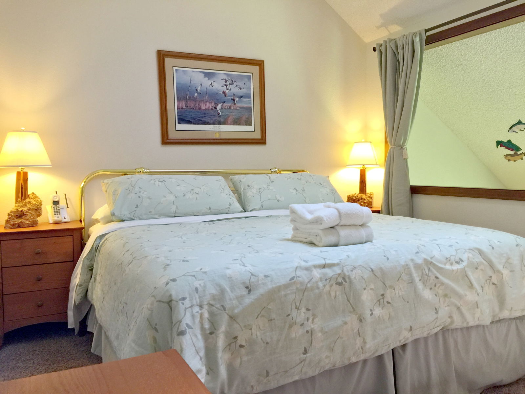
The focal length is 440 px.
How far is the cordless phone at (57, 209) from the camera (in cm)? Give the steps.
Edge pixels: (56, 191), (62, 222)
Real span parallel to the image plane ~ 22.2 cm
Apparent span = sqrt((62 - 56)**2 + (222 - 191)**2) = 32 px
Distance from the camera = focal length * real span / apparent span = 440 * 22.2 / 32 = 305.2 cm
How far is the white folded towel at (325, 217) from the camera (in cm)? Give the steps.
Edge pixels: (290, 218), (372, 213)
Real span parallel to the image plane ~ 36.6 cm
Apparent span = sqrt((372 - 290)**2 + (218 - 213)**2) = 82 px
Distance from the camera = focal length * real span / apparent span = 440 * 36.6 / 82 = 196.4 cm
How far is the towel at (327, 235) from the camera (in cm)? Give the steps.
Edge pixels: (291, 236), (373, 235)
Real span parallel to the image plane ~ 37.2 cm
Apparent span = sqrt((373 - 291)**2 + (236 - 235)**2) = 82 px
Distance from the camera = focal length * real span / apparent span = 440 * 37.2 / 82 = 199.6 cm
